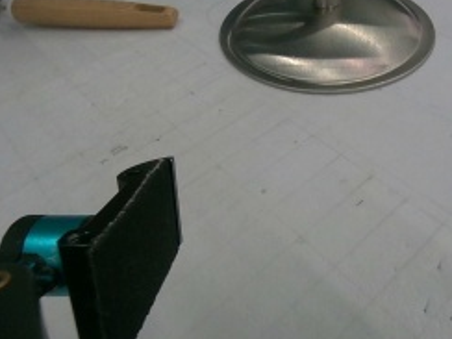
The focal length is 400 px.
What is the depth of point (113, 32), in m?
0.289
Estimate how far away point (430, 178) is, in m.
0.185
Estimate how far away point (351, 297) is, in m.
0.148
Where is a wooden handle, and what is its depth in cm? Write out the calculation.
Pixel: (47, 12)
Edge pixels: (11, 9), (176, 17)
Apparent size = √((176 − 11)² + (17 − 9)²) = 165 px
Actual size ≈ 11.9 cm
Depth = focal length × actual size / apparent size = 400 × 11.9 / 165 = 28.8 cm
